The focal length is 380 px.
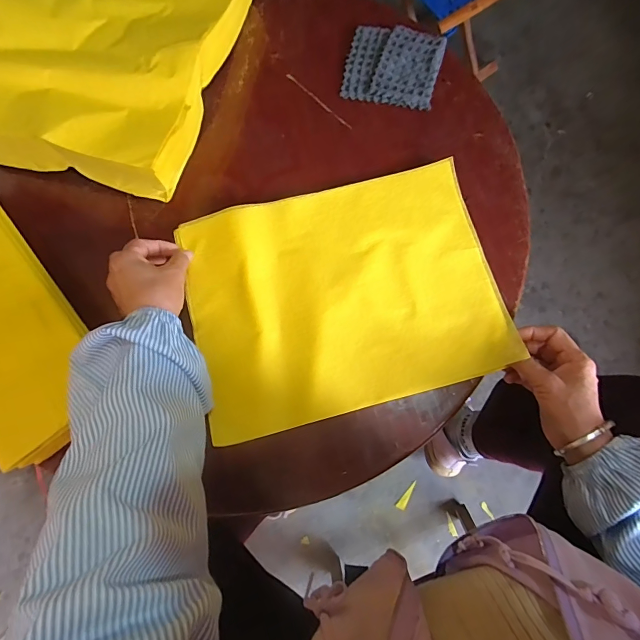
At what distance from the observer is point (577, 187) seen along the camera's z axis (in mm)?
1055

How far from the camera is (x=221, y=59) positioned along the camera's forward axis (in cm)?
52.4

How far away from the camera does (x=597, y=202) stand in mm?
1037

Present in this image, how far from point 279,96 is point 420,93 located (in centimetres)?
19.4

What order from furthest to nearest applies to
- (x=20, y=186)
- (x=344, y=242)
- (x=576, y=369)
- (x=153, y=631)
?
(x=20, y=186)
(x=344, y=242)
(x=576, y=369)
(x=153, y=631)

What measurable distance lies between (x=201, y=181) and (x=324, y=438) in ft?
1.179

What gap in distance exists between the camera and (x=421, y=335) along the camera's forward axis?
17.36 inches

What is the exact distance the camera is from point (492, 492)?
0.857m

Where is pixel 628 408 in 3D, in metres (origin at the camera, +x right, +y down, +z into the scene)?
(0.384, 0.110, 0.466)

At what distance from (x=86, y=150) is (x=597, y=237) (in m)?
1.185

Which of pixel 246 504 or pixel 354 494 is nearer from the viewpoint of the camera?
pixel 246 504

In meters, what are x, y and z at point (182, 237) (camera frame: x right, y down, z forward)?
(-0.168, -0.101, 0.471)

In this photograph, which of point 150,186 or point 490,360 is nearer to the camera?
point 490,360

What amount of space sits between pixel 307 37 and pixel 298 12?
0.048 metres

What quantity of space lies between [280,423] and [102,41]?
514 mm

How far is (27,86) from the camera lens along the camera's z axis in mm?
454

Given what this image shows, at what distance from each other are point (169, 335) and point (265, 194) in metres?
0.240

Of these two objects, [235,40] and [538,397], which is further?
[235,40]

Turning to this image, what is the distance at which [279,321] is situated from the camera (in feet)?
1.444

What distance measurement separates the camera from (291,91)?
1.734ft

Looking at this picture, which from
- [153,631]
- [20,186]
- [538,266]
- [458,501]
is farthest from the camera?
[538,266]

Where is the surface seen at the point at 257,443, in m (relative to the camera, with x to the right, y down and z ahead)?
(-0.067, 0.132, 0.411)

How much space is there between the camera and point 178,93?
44.6 centimetres
